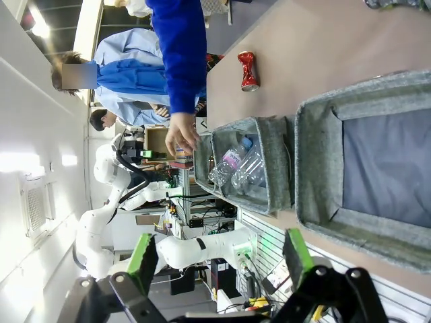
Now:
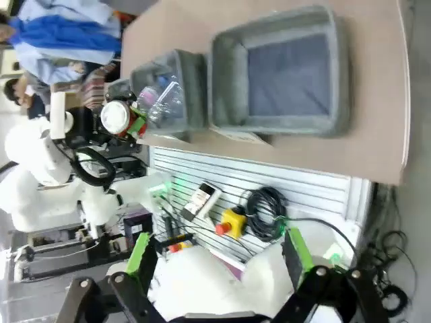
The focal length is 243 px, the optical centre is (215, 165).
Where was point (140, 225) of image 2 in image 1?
[227, 264]
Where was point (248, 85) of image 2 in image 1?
[343, 167]
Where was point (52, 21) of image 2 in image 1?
[128, 65]
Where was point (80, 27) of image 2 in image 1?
[158, 72]
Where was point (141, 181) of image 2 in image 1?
[226, 237]
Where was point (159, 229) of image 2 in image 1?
[242, 287]
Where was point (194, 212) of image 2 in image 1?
[276, 286]
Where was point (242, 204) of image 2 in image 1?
hidden
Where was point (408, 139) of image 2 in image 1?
out of view
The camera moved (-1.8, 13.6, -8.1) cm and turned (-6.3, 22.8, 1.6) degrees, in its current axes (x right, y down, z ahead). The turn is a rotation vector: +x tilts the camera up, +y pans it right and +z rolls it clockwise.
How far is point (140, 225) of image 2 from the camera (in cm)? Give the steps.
Same point in image 1: (227, 264)
Lens distortion: too large to triangulate
Estimated depth ≈ 242.4 cm
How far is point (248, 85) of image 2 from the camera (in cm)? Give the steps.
Same point in image 1: (343, 167)
Lens distortion: too large to triangulate
Estimated depth ≈ 53.5 cm
